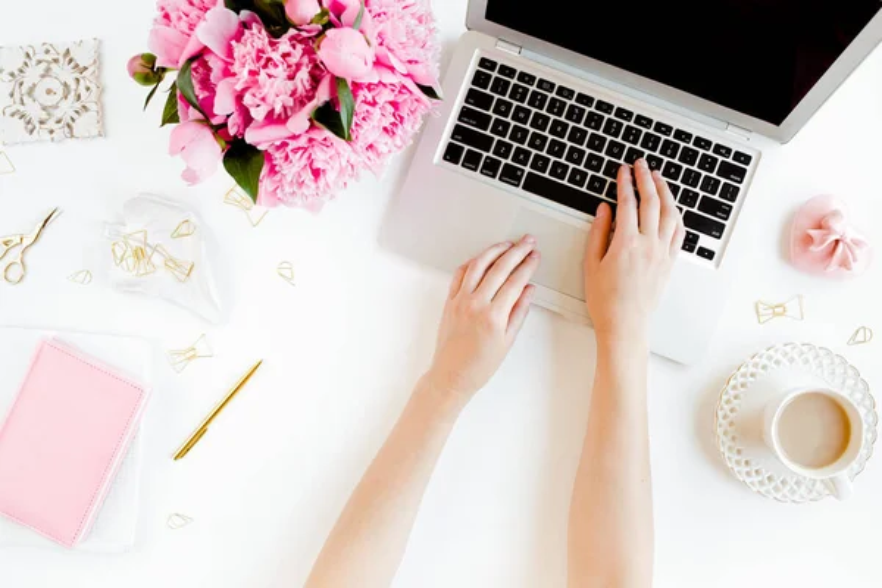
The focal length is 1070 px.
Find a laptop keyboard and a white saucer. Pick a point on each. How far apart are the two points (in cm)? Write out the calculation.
Laptop keyboard: at (590, 149), depth ≈ 100.4 cm
White saucer: at (756, 400), depth ≈ 100.5 cm
Offset across the image ≈ 28.3 cm
Depth offset = 100.5 - 100.4 = 0.1 cm
Straight-line distance = √(offset across the image² + depth offset²) = √(28.3² + 0.1²) = 28.3 cm
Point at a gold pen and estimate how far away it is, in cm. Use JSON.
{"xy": [215, 413], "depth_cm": 104.7}
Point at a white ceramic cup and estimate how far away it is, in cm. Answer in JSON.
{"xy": [832, 469], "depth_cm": 94.2}
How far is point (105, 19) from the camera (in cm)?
106.6
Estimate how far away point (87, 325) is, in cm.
105.7
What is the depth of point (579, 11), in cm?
92.4
